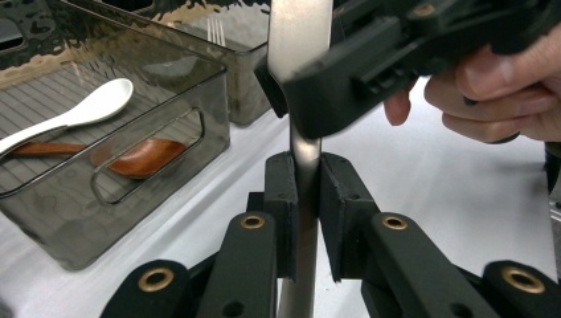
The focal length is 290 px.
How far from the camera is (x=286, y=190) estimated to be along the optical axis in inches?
3.12

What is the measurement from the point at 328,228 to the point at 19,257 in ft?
0.664

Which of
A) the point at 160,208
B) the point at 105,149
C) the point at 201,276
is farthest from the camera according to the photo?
the point at 160,208

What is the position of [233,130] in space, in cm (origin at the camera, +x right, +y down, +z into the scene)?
(-4.4, -2.7, 27.8)

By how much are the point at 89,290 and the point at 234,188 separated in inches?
4.38

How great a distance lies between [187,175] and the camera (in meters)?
0.223

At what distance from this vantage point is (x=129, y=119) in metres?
0.275

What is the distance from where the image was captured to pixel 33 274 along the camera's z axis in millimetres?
170

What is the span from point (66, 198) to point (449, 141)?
32.0cm

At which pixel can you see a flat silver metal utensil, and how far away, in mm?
(301, 40), 85 mm

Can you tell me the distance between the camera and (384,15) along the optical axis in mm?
127

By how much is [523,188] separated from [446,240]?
0.107 m

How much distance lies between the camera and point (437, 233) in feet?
0.695

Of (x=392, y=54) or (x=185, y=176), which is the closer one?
(x=392, y=54)

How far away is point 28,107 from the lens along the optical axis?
0.279 m

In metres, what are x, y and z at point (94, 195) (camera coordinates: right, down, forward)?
(-0.102, 0.020, 0.157)

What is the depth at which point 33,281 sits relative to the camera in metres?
0.167

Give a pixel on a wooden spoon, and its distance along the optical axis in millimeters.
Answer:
(139, 159), 217 millimeters

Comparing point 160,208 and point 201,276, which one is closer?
point 201,276
